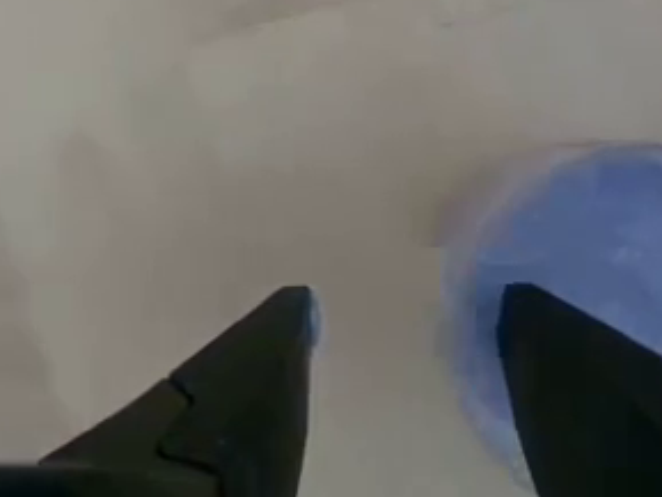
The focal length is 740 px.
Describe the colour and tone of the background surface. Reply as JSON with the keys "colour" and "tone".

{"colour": "beige", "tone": "light"}

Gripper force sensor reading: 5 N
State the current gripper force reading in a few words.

5 N

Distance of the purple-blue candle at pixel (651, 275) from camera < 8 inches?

Yep.

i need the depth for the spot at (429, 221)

5.8 inches.

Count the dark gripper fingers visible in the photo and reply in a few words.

Two fingers

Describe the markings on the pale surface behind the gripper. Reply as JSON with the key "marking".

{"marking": "faint, blurry brownish patches"}

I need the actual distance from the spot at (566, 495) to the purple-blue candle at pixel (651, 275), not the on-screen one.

2.8 inches.

